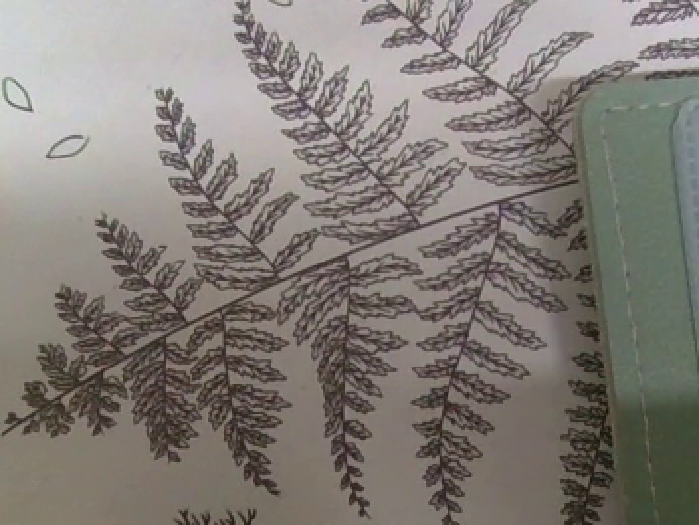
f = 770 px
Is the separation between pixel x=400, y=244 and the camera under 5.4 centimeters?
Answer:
no
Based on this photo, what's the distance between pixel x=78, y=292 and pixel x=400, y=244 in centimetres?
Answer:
Going straight from pixel x=78, y=292 to pixel x=400, y=244 covers 4.8 centimeters.
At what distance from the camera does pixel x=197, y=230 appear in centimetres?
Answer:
The image puts pixel x=197, y=230 at a depth of 11.6 centimeters.
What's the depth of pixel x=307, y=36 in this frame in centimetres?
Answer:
Looking through the camera, pixel x=307, y=36 is about 11.9 centimeters away.
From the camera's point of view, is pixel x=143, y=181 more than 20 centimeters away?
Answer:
no
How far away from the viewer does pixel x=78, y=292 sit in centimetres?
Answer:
Along the camera's viewing axis, pixel x=78, y=292 is 11.7 centimeters out.
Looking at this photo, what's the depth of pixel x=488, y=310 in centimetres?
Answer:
From the lens, pixel x=488, y=310 is about 10.7 centimeters away.
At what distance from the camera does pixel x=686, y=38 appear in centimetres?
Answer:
The z-distance from the camera to pixel x=686, y=38 is 10.9 centimeters.
